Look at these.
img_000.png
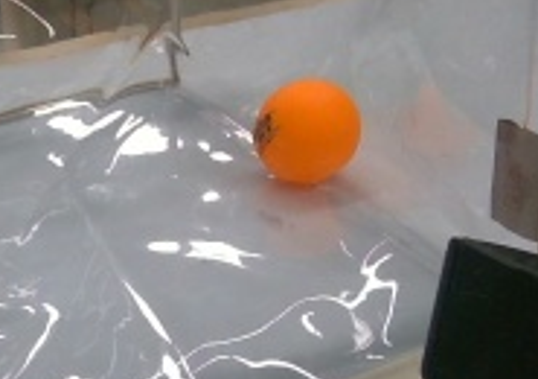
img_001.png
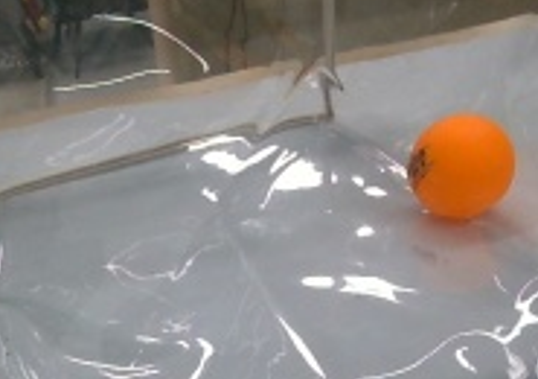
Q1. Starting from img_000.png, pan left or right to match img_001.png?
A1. left

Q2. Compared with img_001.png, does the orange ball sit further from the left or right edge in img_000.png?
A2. right

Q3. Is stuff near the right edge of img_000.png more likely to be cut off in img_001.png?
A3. yes

